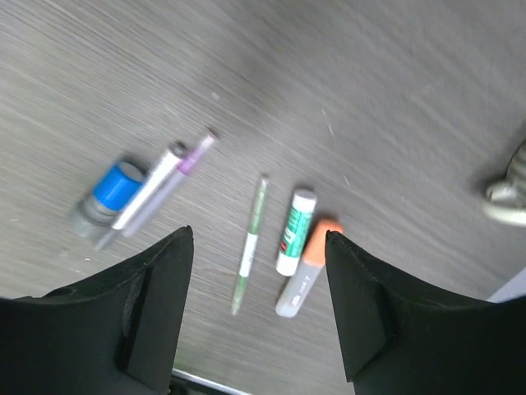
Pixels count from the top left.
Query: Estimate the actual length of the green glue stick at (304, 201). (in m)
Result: 0.083 m
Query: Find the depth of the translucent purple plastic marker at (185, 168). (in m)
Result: 0.256 m
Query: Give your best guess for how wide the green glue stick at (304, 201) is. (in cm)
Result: 1.9 cm
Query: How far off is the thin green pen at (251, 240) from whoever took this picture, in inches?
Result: 11.5 in
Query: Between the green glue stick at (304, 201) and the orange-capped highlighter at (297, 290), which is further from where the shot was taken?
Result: The orange-capped highlighter
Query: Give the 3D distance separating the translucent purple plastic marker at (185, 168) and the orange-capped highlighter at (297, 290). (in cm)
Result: 15.8 cm
